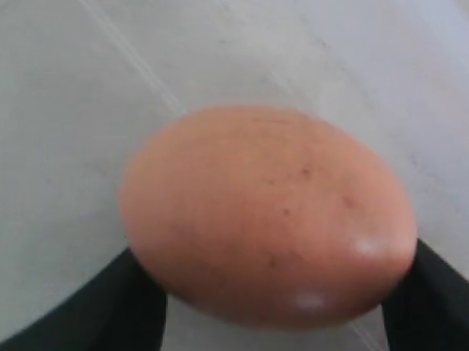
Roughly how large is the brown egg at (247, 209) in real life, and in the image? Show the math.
Real size: about 5.5 cm
Opposite edges: (130, 164), (405, 271)
Size in the image = sqrt((405 - 130)^2 + (271 - 164)^2) = 295 px
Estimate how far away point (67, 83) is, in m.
0.123
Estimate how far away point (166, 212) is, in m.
0.088
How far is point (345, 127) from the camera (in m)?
0.126
